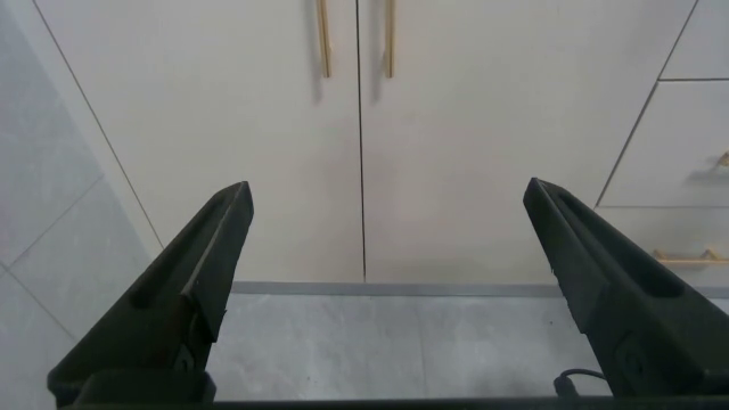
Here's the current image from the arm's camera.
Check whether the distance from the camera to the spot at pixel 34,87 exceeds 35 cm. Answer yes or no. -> yes
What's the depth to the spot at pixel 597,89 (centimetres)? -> 50.2
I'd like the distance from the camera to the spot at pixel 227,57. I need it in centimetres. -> 48.8
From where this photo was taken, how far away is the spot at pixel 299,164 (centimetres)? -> 59.4
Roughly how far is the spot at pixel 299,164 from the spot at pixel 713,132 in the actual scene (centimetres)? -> 61.8
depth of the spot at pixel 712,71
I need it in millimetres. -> 483
